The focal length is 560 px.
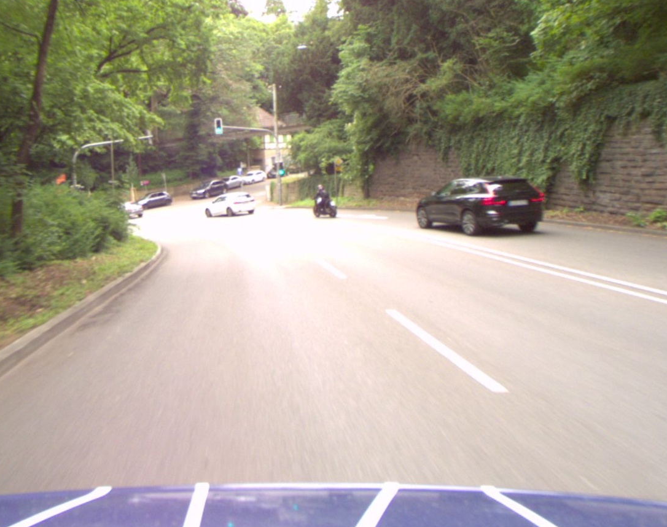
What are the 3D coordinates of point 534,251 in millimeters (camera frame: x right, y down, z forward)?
(4375, -360, 14467)

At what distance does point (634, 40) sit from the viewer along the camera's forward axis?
67.5ft

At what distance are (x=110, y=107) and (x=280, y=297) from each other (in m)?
10.9

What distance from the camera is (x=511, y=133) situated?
2275cm

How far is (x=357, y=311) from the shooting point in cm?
833

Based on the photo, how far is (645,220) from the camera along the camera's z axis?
16484mm

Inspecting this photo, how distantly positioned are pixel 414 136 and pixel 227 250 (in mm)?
14545

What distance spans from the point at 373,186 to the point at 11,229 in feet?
82.8

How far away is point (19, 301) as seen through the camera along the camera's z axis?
7.65 meters

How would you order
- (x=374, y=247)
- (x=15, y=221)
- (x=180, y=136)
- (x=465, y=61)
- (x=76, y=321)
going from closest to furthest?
(x=76, y=321), (x=15, y=221), (x=374, y=247), (x=465, y=61), (x=180, y=136)

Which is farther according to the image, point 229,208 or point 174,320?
point 229,208

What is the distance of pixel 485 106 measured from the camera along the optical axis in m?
23.4

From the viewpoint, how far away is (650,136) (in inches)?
661

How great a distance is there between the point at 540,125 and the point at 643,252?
27.8ft

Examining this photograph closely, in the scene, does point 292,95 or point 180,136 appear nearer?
point 292,95

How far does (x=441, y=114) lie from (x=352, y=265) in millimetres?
15380

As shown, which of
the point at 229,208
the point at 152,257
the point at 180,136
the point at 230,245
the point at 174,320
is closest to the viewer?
the point at 174,320

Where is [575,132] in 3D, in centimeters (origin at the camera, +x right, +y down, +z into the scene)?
(722, -420, 1950)

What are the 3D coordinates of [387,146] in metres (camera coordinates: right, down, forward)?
(2.55, -6.27, 30.75)

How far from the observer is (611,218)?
18.6 metres

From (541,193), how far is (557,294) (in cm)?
672

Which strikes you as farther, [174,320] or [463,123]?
[463,123]

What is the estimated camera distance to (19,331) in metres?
6.45
